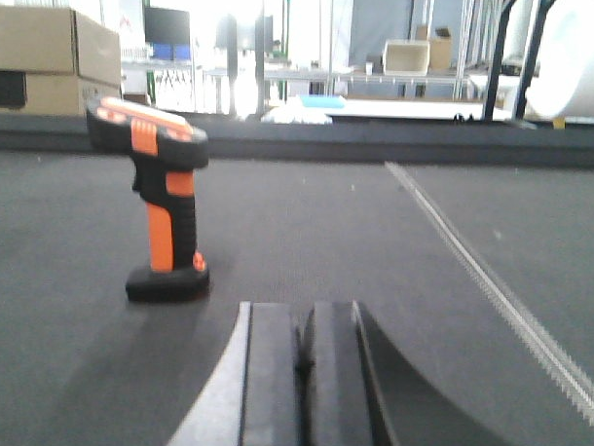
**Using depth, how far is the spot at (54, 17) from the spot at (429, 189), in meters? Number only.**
0.83

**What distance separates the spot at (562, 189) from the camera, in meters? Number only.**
0.90

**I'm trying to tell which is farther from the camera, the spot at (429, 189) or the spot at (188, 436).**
spot at (429, 189)

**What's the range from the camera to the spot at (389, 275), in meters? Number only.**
0.54

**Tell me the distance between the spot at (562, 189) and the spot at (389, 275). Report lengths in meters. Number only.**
0.54

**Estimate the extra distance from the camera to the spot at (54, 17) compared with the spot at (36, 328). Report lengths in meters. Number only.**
0.57

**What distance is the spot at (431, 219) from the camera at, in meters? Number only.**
0.71

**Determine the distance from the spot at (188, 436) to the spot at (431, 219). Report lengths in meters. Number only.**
0.67

